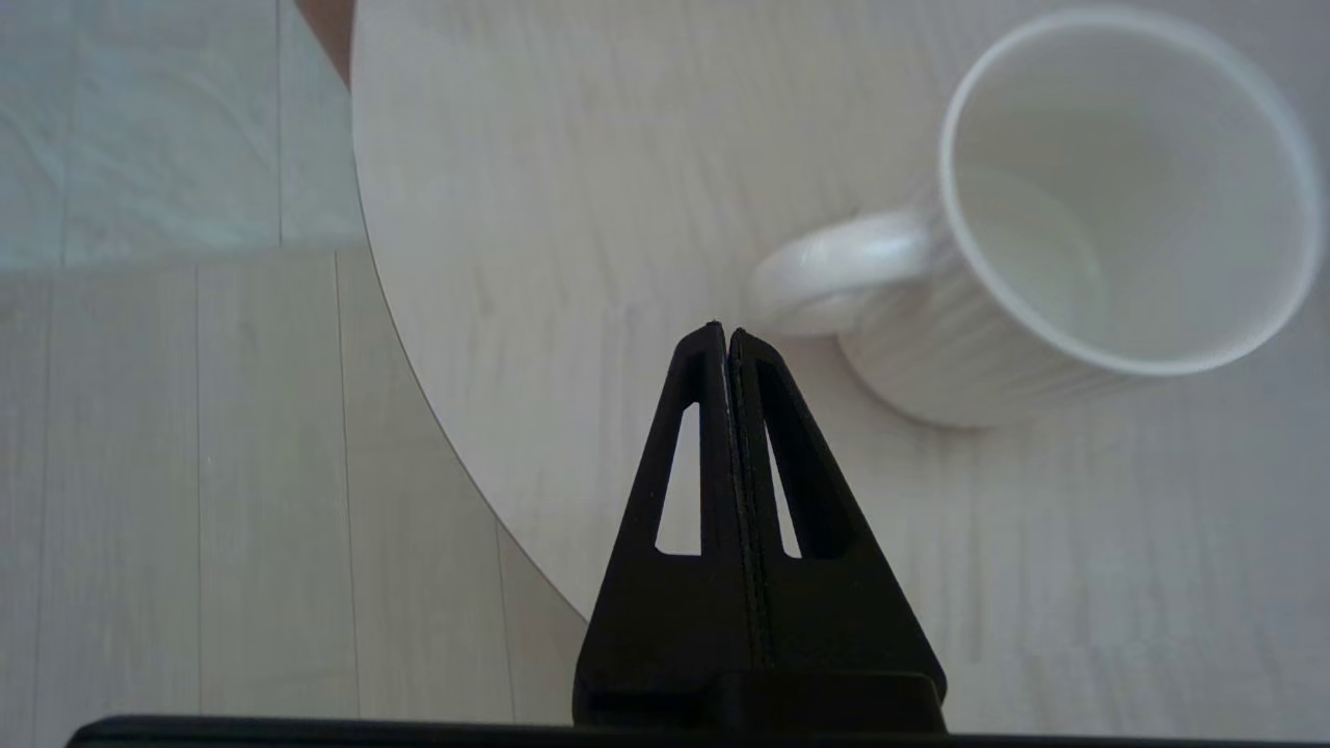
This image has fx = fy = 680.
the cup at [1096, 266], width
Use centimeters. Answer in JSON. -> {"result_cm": 7.3}
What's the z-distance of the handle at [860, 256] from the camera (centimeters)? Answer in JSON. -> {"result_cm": 16.0}
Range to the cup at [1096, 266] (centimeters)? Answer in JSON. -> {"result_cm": 20.7}
